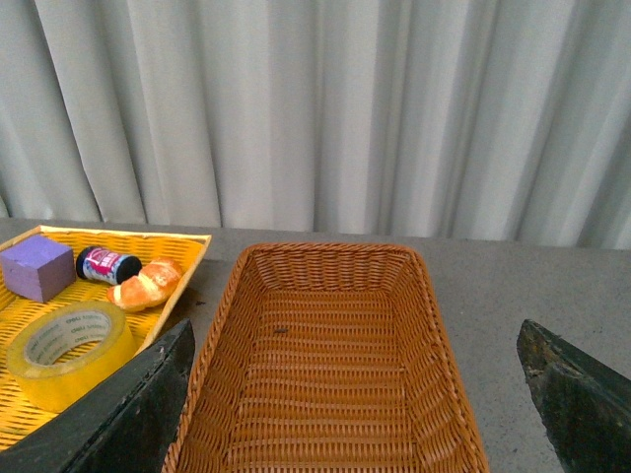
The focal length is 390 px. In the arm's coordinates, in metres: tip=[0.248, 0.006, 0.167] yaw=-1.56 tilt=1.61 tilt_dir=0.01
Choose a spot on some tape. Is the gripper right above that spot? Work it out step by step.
Tape: pixel (51, 386)
Where the gripper would land: below the image
Offset right in the image ≈ -0.260 m
Offset up in the image ≈ 0.179 m
Image right, in the arm's axes = (cos(yaw), sin(yaw)) = (cos(-1.56), sin(-1.56)) = (0.011, -1.000)
Image up, in the arm's axes = (-sin(yaw), cos(yaw)) = (1.000, 0.011)
Move = offset right × image right + offset up × image up = -0.260 × (0.011, -1.000) + 0.179 × (1.000, 0.011) = (0.176, 0.262) m
Target = tip + move = (0.248, 0.006) + (0.176, 0.262) = (0.424, 0.268) m
Distance to move = √(0.176² + 0.262²) = 0.316 m
Lined up (within 0.02 m)? 0.316 ≥ 0.02, so no
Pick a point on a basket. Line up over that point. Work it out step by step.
Basket: pixel (325, 371)
Where the gripper would land: below the image
Offset right in the image ≈ -0.003 m
Offset up in the image ≈ 0.233 m
Image right, in the arm's axes = (cos(yaw), sin(yaw)) = (cos(-1.56), sin(-1.56)) = (0.011, -1.000)
Image up, in the arm's axes = (-sin(yaw), cos(yaw)) = (1.000, 0.011)
Move = offset right × image right + offset up × image up = -0.003 × (0.011, -1.000) + 0.233 × (1.000, 0.011) = (0.233, 0.006) m
Target = tip + move = (0.248, 0.006) + (0.233, 0.006) = (0.481, 0.012) m
Distance to move = √(0.233² + 0.006²) = 0.233 m
Lined up already (within 0.02 m)? 0.233 ≥ 0.02, so no
